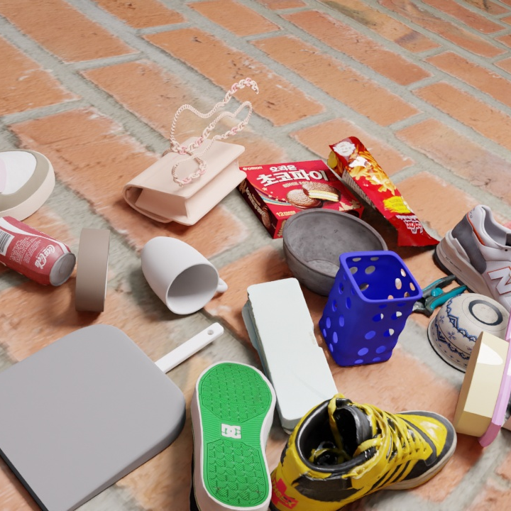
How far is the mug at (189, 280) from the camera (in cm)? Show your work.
Endpoints: (150, 239), (205, 304)
Actual span ≈ 10.6 cm
Apparent span = √((205 - 150)² + (304 - 239)²) = 85 px
Focal length ≈ 650 px
Distance = focal length · actual span / apparent span = 650 · 10.6 / 85 = 81.1 cm
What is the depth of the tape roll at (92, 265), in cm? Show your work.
Endpoints: (94, 228), (89, 311)
Actual span ≈ 9.4 cm
Apparent span = √((94 - 89)² + (311 - 228)²) = 83 px
Distance = focal length · actual span / apparent span = 650 · 9.4 / 83 = 73.6 cm
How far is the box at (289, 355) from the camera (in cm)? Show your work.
Endpoints: (255, 284), (303, 416)
Actual span ≈ 16.2 cm
Apparent span = √((303 - 255)² + (416 - 284)²) = 140 px
Distance = focal length · actual span / apparent span = 650 · 16.2 / 140 = 75.2 cm
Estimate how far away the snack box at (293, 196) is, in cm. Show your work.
Endpoints: (245, 200), (359, 200)
Actual span ≈ 17.5 cm
Apparent span = 359 - 245 = 114 px
Distance = focal length · actual span / apparent span = 650 · 17.5 / 114 = 99.8 cm
